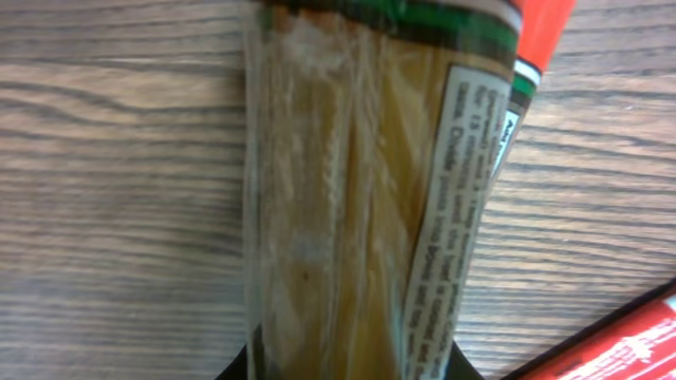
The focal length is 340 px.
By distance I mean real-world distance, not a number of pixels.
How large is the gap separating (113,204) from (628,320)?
0.181 m

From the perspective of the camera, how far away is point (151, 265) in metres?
0.119

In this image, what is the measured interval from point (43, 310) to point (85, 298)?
0.055ft

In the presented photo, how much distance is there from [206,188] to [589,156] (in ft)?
0.407

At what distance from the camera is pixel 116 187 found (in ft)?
0.372

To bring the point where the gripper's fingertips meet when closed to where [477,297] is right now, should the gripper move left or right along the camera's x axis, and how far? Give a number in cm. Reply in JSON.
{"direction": "right", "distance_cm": 4.9}

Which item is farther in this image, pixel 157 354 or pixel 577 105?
pixel 157 354

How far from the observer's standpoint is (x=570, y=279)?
11.6 centimetres

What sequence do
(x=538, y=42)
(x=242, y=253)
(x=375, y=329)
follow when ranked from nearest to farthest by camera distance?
1. (x=375, y=329)
2. (x=538, y=42)
3. (x=242, y=253)

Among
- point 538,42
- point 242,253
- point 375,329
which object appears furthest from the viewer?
point 242,253

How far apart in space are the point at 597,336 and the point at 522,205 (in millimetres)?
57

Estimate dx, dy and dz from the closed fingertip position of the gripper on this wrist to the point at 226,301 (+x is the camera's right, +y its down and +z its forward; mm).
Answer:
(-39, 5, 26)

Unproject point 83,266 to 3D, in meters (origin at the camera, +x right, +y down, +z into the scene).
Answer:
(-0.090, 0.026, 0.119)

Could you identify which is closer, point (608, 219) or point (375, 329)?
point (375, 329)

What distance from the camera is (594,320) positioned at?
0.392 ft

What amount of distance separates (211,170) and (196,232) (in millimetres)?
22

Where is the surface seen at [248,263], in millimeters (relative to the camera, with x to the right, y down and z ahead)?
(-31, 25, 118)

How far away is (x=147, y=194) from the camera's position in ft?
0.373

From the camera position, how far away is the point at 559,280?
0.383 ft

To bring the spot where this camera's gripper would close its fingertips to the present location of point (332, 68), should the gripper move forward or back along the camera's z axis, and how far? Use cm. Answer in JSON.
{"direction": "back", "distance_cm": 2.7}

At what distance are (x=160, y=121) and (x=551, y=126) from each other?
0.124 metres

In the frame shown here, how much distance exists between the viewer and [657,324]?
0.115 metres

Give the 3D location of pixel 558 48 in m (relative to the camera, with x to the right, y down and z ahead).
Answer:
(0.066, -0.043, 0.102)

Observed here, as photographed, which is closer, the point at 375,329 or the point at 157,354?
the point at 375,329

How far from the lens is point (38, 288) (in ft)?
0.398

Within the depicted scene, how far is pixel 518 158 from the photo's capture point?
4.29 inches

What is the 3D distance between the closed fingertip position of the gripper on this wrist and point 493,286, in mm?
59
